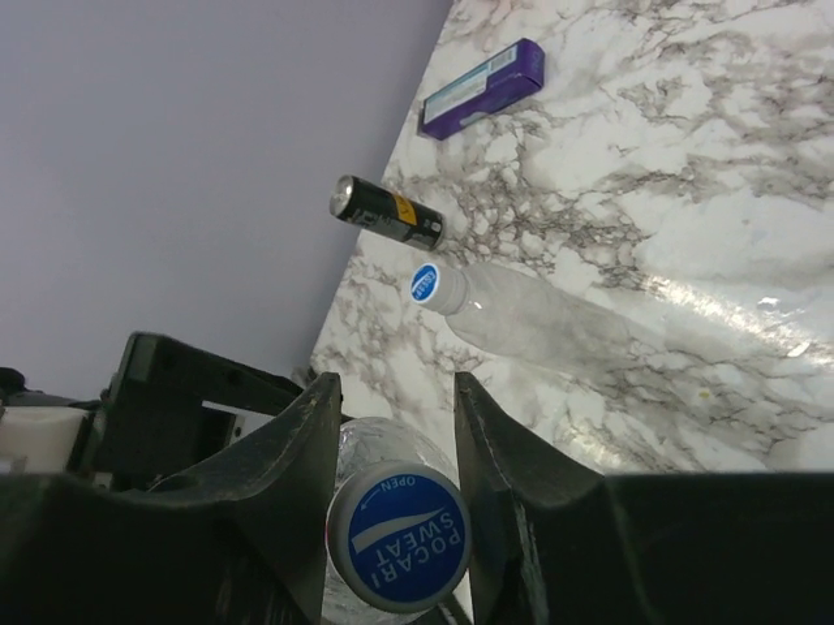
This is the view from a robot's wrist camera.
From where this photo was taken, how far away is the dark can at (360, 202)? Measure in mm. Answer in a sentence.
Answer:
The distance from the camera to the dark can at (360, 202) is 609 mm.
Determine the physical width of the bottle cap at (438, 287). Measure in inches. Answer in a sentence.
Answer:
Width-wise, the bottle cap at (438, 287) comes in at 1.4 in.
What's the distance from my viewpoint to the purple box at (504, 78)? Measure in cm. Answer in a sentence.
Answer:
The z-distance from the camera to the purple box at (504, 78) is 59.1 cm.
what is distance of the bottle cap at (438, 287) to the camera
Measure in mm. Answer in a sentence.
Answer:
Seen from the camera, the bottle cap at (438, 287) lies at a depth of 327 mm.
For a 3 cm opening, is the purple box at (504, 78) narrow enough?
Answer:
No.
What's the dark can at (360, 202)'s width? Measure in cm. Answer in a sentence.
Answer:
The estimated width of the dark can at (360, 202) is 5.3 cm.
